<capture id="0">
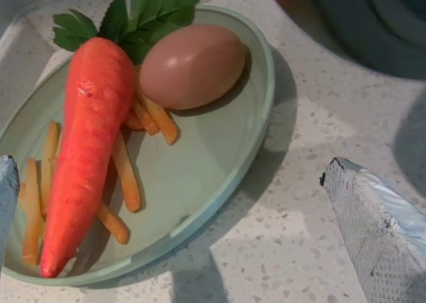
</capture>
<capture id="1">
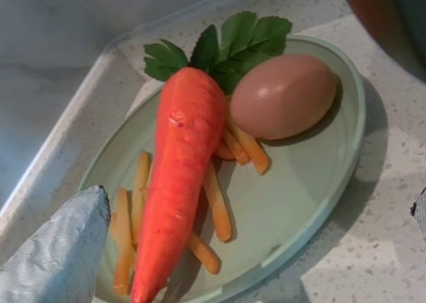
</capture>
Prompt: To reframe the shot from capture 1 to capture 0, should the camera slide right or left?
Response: right

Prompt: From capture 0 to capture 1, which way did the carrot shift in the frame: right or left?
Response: right

